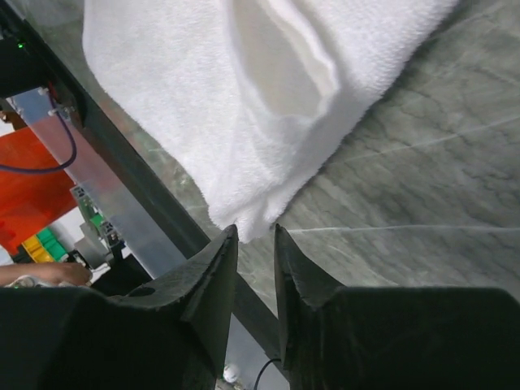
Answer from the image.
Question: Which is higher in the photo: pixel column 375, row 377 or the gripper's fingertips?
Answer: The gripper's fingertips.

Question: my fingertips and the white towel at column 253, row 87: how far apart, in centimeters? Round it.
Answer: Around 6 cm.

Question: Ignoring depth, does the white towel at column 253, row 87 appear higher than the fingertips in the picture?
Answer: Yes.

